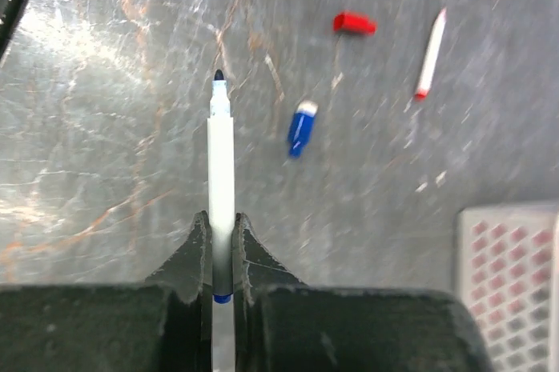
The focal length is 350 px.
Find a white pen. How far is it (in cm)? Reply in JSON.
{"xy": [439, 24], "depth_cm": 30.2}
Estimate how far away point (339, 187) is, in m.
0.28
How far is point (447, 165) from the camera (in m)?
0.32
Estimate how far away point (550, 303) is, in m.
0.26
